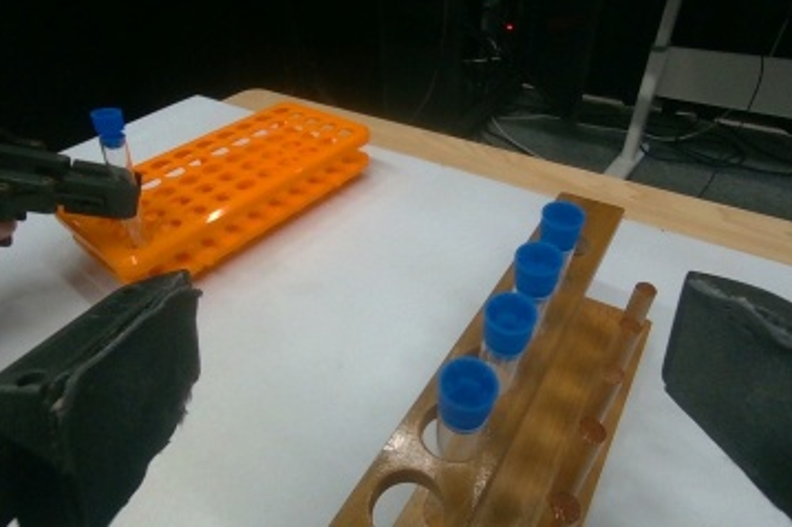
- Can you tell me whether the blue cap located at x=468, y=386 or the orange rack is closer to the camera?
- the blue cap
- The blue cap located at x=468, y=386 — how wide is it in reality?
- approx. 15 millimetres
